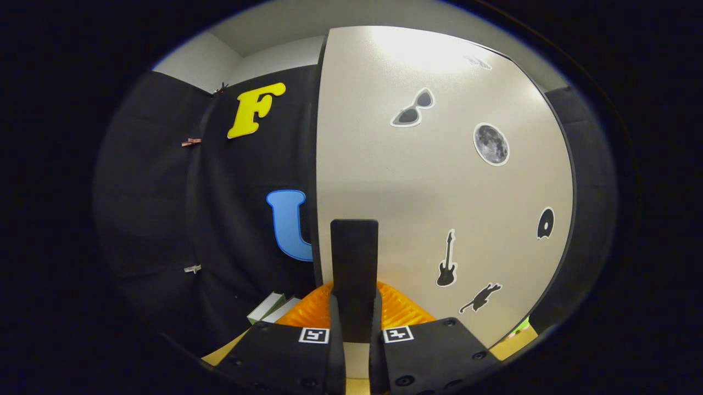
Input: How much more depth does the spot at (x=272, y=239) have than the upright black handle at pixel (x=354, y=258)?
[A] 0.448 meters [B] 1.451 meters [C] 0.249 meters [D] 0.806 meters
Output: [A] 0.448 meters
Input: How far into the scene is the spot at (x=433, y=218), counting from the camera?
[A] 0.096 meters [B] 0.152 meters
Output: [B] 0.152 meters
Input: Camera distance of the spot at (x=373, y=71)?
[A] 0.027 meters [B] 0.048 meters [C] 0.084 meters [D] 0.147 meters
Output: [D] 0.147 meters
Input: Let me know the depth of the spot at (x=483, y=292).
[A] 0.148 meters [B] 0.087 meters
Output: [A] 0.148 meters
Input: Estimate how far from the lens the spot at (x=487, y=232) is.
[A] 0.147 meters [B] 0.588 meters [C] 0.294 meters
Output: [A] 0.147 meters
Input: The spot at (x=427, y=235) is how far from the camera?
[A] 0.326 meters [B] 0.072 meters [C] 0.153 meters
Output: [C] 0.153 meters
